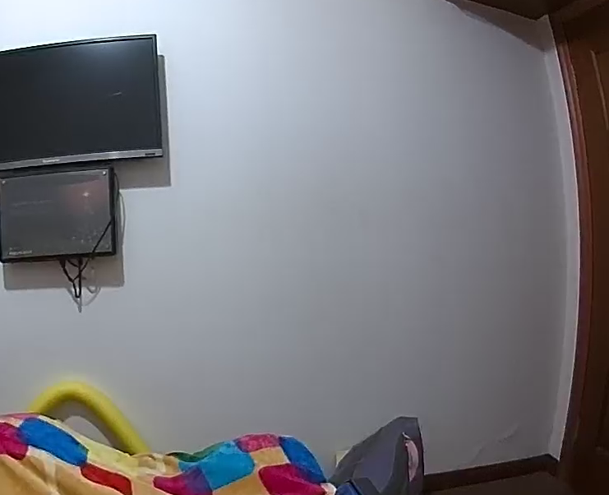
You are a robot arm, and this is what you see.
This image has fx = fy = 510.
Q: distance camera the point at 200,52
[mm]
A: About 1691 mm.
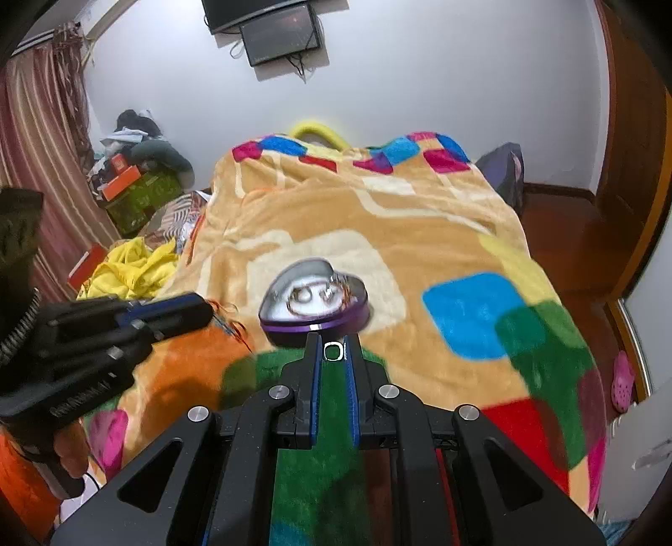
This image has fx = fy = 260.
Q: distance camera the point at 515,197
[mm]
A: About 1057 mm.
